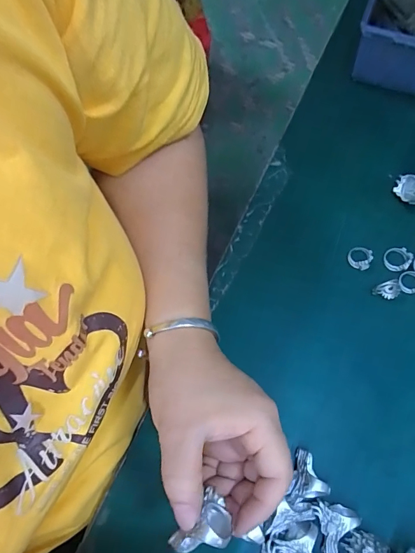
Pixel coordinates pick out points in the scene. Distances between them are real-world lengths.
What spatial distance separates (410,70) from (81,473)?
45.7 cm

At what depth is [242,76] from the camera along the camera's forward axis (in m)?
1.531

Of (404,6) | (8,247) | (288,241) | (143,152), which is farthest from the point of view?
(404,6)

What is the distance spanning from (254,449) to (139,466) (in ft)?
0.433

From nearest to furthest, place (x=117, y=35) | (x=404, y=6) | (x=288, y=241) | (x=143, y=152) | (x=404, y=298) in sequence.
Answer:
(x=117, y=35), (x=143, y=152), (x=404, y=298), (x=288, y=241), (x=404, y=6)

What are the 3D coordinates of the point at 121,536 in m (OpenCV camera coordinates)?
(-0.063, 0.195, 0.252)

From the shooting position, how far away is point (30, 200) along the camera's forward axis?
0.516ft

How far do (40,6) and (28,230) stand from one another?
0.075 meters

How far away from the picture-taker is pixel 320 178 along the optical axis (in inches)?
14.89

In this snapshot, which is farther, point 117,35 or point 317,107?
point 317,107

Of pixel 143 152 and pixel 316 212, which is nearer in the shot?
pixel 143 152

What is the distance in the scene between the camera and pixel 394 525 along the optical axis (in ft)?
0.755

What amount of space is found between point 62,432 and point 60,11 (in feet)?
0.609

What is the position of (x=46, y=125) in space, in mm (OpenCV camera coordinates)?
(-60, -54, 173)

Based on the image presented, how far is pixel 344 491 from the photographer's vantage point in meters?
0.248

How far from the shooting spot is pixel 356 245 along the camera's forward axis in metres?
0.337

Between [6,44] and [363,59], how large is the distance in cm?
35.5

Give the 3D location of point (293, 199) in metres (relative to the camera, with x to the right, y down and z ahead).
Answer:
(0.087, -0.067, 0.372)

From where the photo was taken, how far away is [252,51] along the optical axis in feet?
5.185

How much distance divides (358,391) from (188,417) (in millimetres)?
166

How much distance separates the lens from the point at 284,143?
1.293 ft

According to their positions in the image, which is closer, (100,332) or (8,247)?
(8,247)

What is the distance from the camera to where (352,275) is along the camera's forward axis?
1.078 feet
